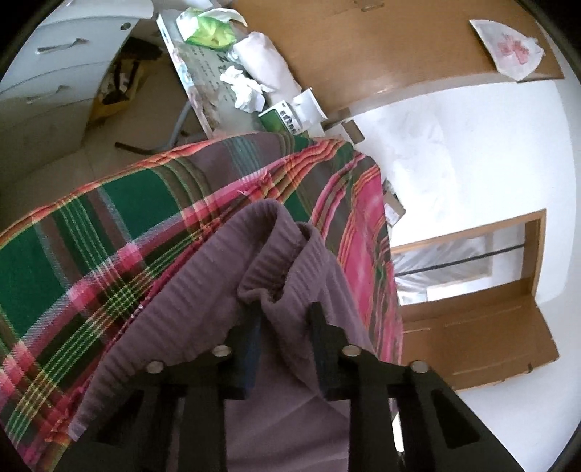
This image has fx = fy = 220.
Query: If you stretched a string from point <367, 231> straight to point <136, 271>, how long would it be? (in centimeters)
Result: That's roughly 48.1 centimeters.
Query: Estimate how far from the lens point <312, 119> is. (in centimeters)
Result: Roughly 45.1 centimeters.
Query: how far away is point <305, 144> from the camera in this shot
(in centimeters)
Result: That's 24.9 centimeters.
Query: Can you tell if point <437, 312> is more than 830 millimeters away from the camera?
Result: Yes.
